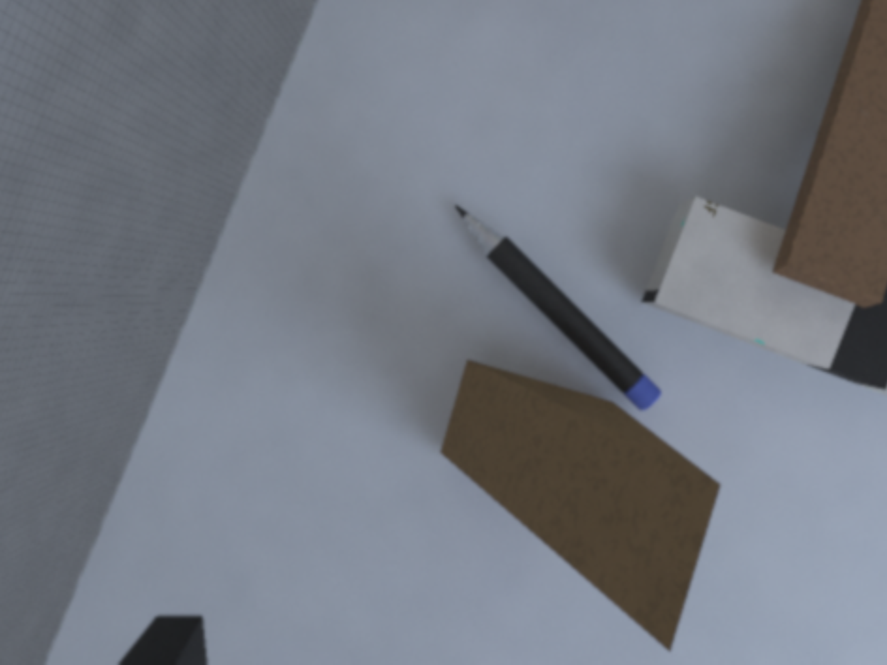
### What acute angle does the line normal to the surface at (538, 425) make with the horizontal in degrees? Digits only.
22

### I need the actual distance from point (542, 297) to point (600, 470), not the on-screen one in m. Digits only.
0.12

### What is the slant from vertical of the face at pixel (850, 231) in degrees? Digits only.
80

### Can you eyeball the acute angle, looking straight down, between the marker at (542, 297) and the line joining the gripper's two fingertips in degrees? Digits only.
46

